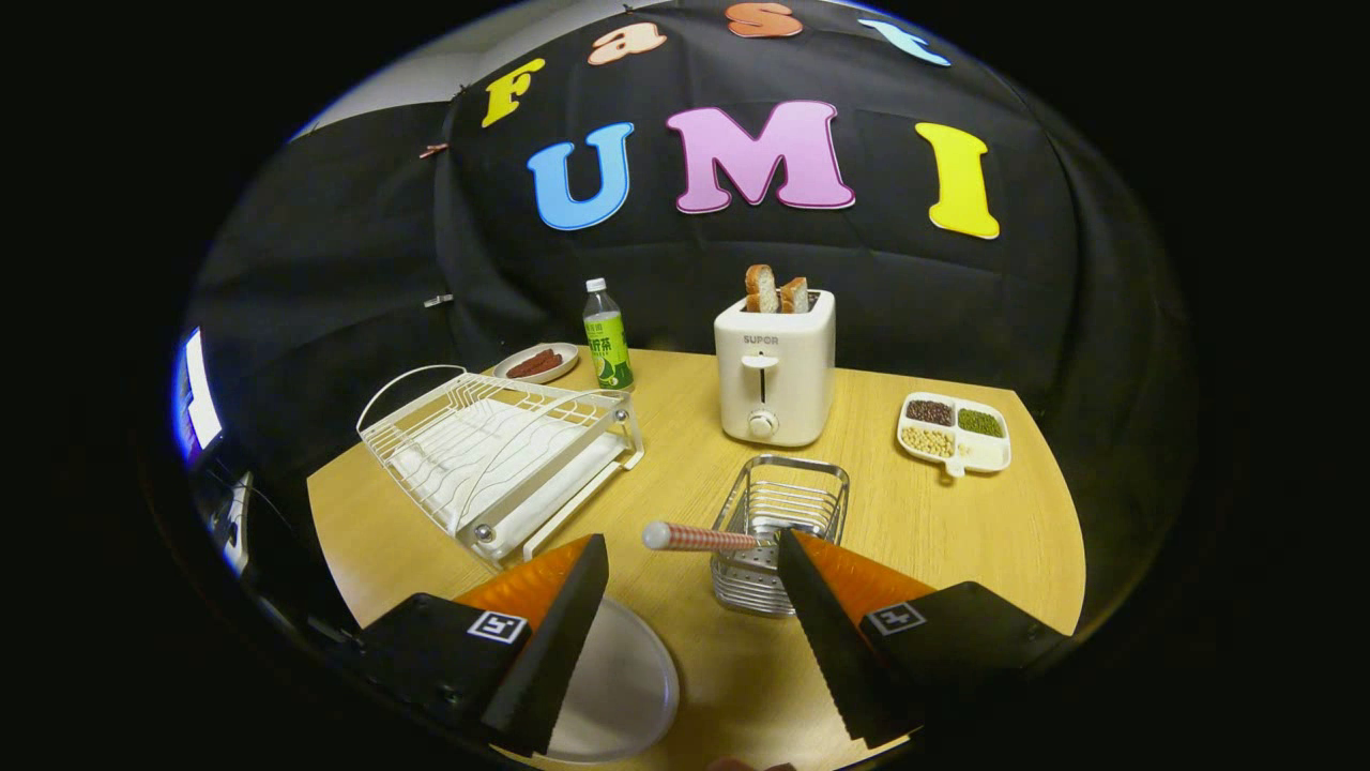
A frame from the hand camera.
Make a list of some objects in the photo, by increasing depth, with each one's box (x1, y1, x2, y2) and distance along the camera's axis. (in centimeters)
- white divided dish: [896, 392, 1011, 477], 31.3 cm
- white toaster: [714, 290, 835, 447], 34.9 cm
- bread slice: [779, 276, 809, 313], 38.1 cm
- bread slice: [745, 264, 780, 313], 40.4 cm
- white dish rack: [356, 365, 644, 572], 40.8 cm
- green plastic bottle: [583, 278, 635, 391], 51.0 cm
- colorful foam letter: [527, 122, 634, 230], 67.5 cm

